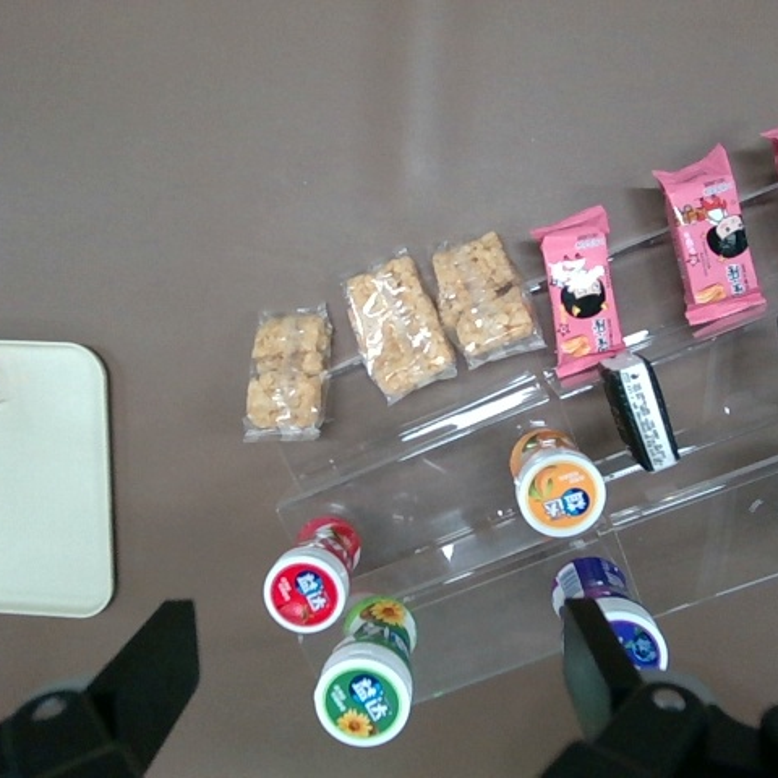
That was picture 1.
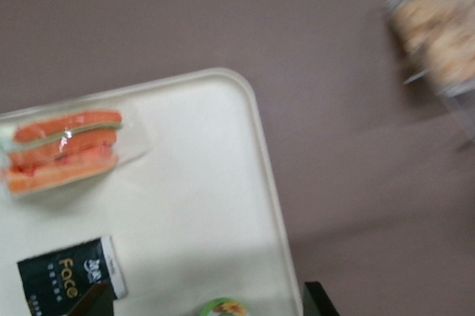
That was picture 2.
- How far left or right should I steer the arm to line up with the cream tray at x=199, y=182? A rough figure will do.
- 2 centimeters left to line up with the cream tray at x=199, y=182.
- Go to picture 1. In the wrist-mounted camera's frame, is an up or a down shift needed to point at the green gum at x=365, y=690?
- Go down.
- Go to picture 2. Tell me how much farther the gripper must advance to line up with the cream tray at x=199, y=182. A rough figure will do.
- It's 15 centimeters.
